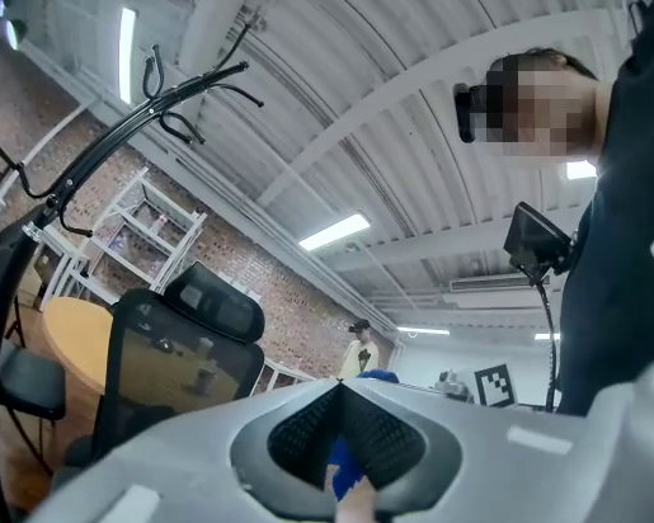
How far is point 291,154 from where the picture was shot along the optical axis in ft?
7.55

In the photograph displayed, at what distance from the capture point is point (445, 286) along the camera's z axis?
3.21m

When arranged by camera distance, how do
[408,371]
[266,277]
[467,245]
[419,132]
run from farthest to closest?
[408,371]
[266,277]
[467,245]
[419,132]

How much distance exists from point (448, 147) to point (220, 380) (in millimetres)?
2379

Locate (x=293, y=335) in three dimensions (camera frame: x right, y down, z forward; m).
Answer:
(-0.636, 1.405, 3.447)

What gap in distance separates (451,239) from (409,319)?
3111 millimetres

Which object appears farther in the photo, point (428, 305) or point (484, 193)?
point (428, 305)

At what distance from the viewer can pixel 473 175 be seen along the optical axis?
1638 millimetres

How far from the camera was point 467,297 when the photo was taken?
2.61 m

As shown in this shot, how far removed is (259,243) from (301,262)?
898 mm

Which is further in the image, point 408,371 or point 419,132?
point 408,371

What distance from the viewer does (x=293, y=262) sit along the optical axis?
3.68m

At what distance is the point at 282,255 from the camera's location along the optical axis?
11.651 ft

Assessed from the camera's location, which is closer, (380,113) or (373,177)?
(380,113)

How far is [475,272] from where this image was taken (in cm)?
259.0

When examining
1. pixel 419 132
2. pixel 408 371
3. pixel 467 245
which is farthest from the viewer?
pixel 408 371

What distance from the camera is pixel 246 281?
307.1 cm

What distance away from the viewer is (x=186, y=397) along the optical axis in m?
0.42

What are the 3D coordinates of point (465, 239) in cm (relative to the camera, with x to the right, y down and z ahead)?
(170.5, -31.0, 206.8)

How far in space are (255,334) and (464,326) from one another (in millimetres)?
5236

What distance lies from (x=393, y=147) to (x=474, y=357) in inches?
187.36

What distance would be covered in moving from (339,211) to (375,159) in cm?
98.4

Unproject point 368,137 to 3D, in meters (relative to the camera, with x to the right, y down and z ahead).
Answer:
(0.418, -1.291, 1.809)
